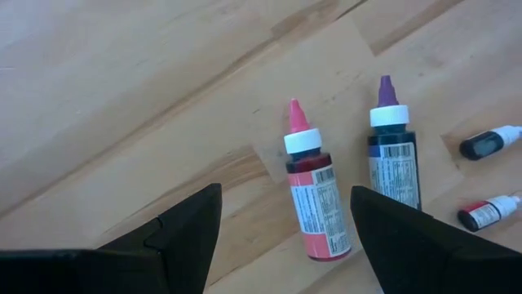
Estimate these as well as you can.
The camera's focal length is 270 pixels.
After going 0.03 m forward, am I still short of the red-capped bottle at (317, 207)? Yes.
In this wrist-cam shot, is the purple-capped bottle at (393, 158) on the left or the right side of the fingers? Right.
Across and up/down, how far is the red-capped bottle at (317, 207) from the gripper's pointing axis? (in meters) Right: 0.028 m; down: 0.047 m.
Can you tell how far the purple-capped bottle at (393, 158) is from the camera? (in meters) 0.191 m.
